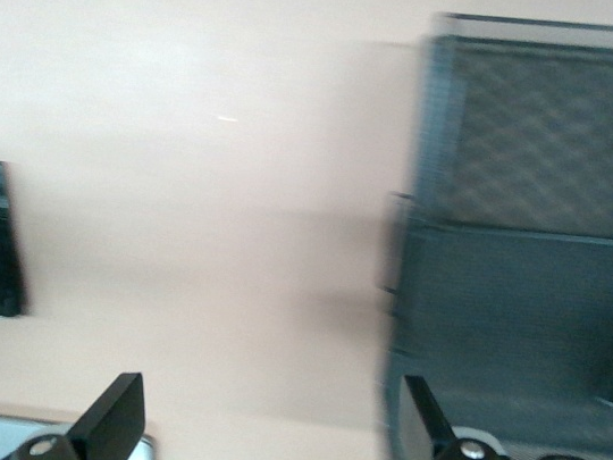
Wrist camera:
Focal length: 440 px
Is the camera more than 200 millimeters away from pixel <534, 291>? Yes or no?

yes

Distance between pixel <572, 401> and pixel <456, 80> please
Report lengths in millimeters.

About 312 millimeters apart.

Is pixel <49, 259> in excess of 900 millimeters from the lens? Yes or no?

no

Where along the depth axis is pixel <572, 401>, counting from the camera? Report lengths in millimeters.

Roughly 405 millimeters from the viewpoint.

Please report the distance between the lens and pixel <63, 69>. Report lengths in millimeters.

401 millimeters or so.

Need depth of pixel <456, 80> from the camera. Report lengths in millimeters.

Its depth is about 369 millimeters.

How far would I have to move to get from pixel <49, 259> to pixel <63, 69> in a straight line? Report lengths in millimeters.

Around 185 millimeters.

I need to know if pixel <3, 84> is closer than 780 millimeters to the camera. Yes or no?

yes

